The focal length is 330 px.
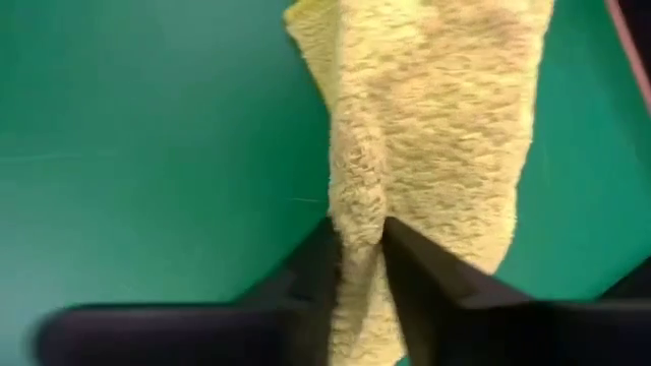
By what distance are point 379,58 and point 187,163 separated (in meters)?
0.084

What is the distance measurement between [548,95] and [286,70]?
124 millimetres

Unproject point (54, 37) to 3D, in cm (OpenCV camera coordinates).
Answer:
(-9.5, -5.1, 11.5)

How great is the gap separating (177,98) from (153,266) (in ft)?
0.233

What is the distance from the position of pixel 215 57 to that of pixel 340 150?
65 mm

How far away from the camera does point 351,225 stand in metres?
0.095

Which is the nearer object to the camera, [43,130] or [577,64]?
[43,130]

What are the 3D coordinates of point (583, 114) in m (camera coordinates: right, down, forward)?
(0.128, -0.034, 0.162)

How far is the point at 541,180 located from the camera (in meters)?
0.166

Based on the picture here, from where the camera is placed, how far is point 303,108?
0.135 m

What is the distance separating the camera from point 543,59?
151 mm

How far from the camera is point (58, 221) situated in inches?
5.03

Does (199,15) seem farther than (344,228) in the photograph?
Yes

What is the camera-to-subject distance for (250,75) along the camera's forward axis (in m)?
0.129

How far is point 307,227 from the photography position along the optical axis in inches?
5.80

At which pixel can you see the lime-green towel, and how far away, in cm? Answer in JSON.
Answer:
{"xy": [355, 193], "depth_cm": 9.6}

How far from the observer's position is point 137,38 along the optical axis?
119mm

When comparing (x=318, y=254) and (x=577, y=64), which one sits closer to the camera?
(x=318, y=254)
